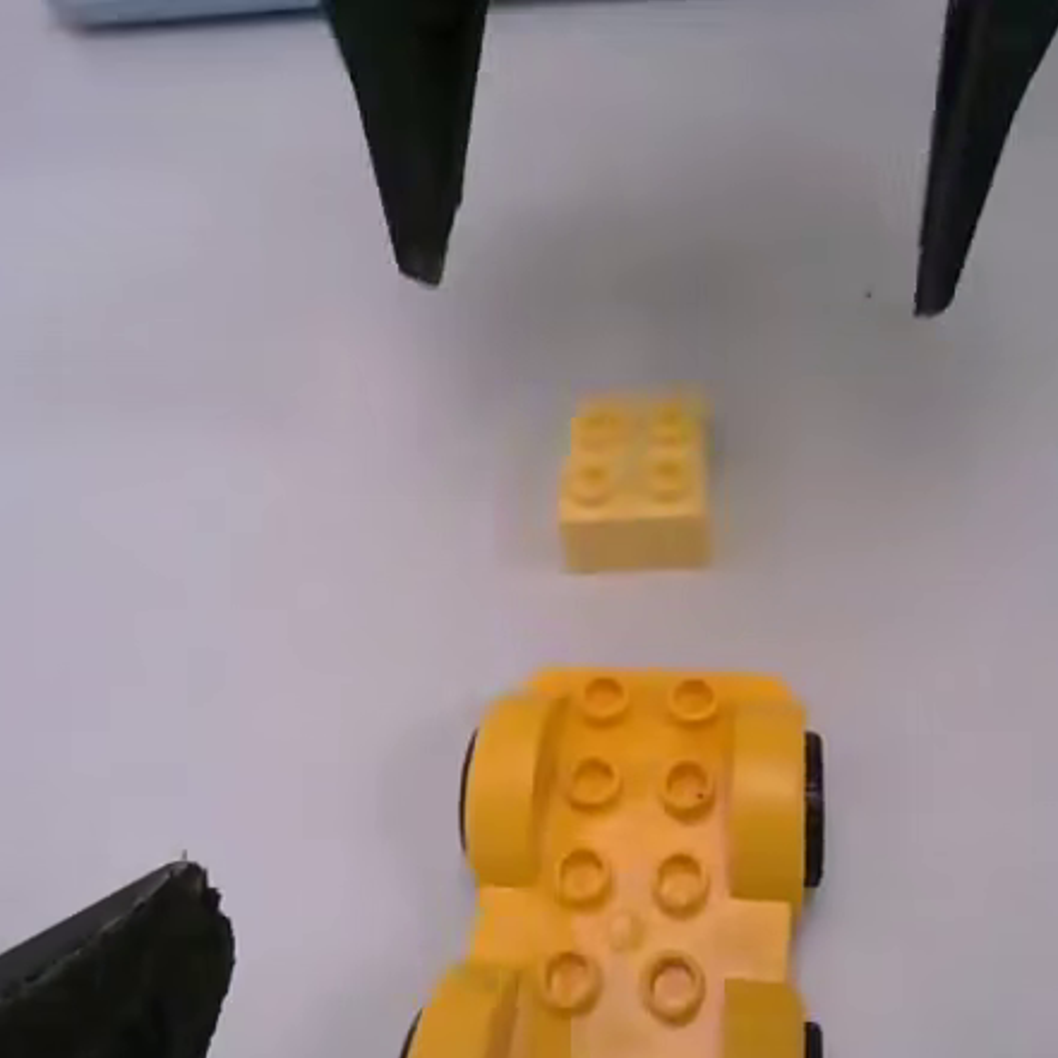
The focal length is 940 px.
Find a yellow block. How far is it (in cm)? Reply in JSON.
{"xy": [636, 488], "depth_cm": 20.2}
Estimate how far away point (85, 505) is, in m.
0.240
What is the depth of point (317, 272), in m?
0.289
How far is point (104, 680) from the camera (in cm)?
20.8
